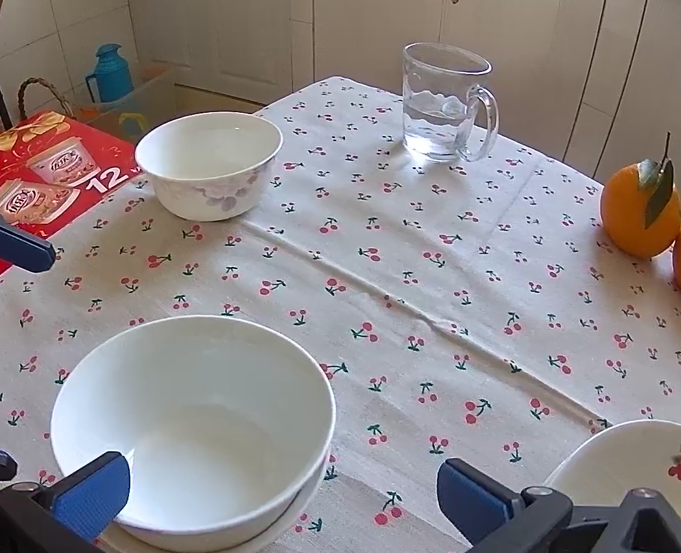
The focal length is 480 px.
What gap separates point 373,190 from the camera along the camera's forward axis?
15.74 inches

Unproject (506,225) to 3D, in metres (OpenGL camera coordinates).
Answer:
(0.137, 0.045, -0.383)

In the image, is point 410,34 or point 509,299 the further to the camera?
point 410,34

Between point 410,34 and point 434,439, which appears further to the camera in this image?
point 410,34

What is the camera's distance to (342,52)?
1263 mm

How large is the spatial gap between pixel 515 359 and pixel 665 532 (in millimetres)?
223

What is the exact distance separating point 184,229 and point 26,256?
17.0 cm

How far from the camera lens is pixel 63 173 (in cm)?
46.5

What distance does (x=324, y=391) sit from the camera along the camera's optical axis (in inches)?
6.66

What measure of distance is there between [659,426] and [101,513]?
0.831 ft

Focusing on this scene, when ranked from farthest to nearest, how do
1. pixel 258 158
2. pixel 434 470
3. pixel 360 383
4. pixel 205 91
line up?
pixel 205 91
pixel 258 158
pixel 360 383
pixel 434 470

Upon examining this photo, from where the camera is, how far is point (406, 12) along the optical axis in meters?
1.086

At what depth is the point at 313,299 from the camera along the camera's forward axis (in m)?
0.309

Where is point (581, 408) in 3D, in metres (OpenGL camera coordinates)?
(0.150, -0.075, -0.262)

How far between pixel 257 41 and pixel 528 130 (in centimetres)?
85.3

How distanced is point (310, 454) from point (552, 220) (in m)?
0.329

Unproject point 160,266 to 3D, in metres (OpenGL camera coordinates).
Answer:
(-0.126, 0.010, -0.325)

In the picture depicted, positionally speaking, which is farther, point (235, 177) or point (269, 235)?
point (269, 235)

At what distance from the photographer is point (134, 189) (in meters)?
0.390

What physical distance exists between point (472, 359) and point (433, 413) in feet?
0.156

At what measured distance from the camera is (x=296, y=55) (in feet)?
4.422

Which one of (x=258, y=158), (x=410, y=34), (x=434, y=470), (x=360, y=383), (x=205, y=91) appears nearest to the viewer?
(x=434, y=470)

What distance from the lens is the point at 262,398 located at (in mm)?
188
